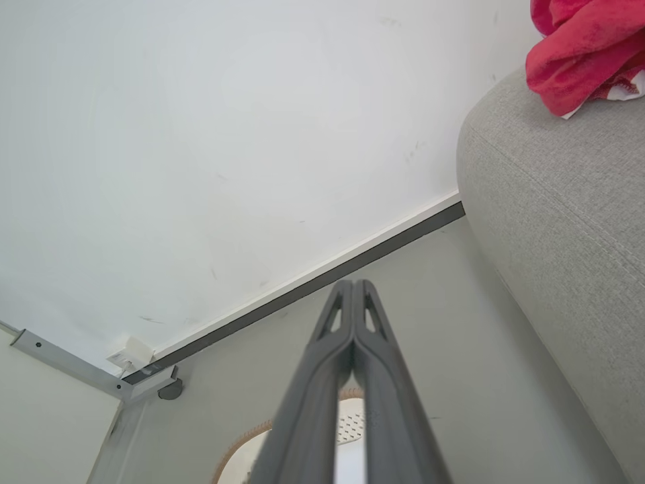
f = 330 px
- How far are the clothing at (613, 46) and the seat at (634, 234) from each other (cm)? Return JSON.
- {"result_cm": 13.2}
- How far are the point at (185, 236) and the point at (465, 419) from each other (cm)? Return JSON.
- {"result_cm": 68.9}
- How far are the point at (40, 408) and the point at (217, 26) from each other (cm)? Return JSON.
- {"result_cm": 88.7}
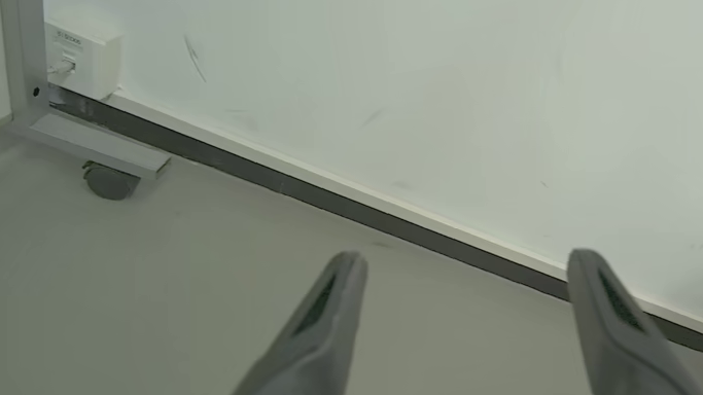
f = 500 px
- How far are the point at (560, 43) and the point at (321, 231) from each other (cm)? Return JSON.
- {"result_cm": 45.0}
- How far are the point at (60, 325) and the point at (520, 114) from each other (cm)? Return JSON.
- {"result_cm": 61.0}
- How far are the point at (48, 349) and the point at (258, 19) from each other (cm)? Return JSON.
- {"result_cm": 46.3}
